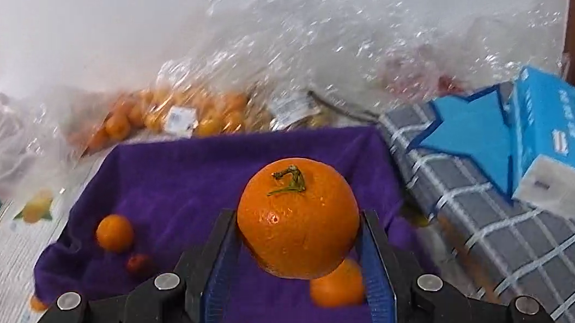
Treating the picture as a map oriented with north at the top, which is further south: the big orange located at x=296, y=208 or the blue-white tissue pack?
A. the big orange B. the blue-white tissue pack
A
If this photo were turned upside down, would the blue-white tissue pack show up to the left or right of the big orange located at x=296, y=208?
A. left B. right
A
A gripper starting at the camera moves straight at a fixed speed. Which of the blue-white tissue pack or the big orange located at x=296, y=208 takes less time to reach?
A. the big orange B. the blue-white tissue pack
A
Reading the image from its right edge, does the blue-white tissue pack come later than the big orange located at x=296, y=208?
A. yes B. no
B
